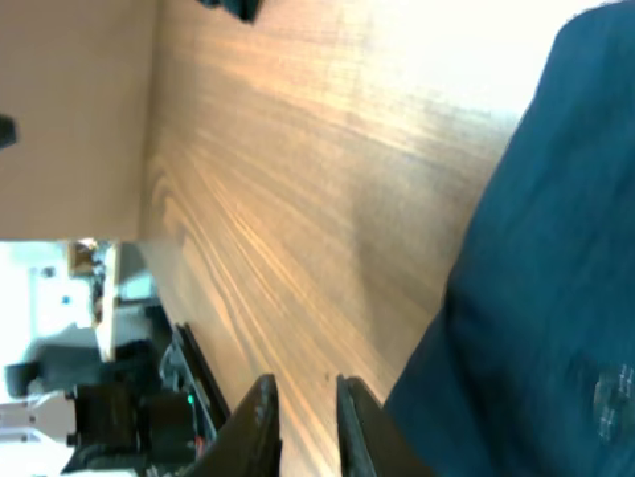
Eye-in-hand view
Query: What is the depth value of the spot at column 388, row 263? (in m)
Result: 0.270 m.
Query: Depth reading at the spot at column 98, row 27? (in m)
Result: 0.757 m.
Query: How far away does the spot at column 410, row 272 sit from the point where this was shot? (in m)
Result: 0.255 m.
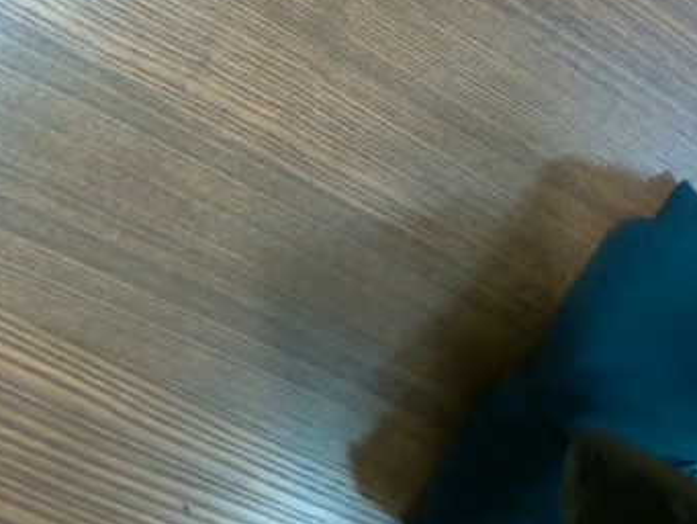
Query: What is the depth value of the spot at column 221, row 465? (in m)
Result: 0.335 m.
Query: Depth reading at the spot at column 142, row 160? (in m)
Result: 0.276 m.
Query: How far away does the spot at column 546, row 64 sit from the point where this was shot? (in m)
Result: 0.304 m.
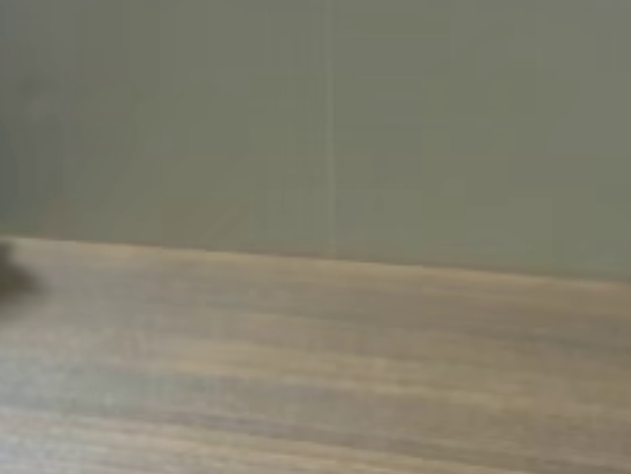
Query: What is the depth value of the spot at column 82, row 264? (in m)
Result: 0.687 m.
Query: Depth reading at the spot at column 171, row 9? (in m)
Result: 0.627 m.
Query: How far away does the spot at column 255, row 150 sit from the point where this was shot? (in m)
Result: 0.647 m.
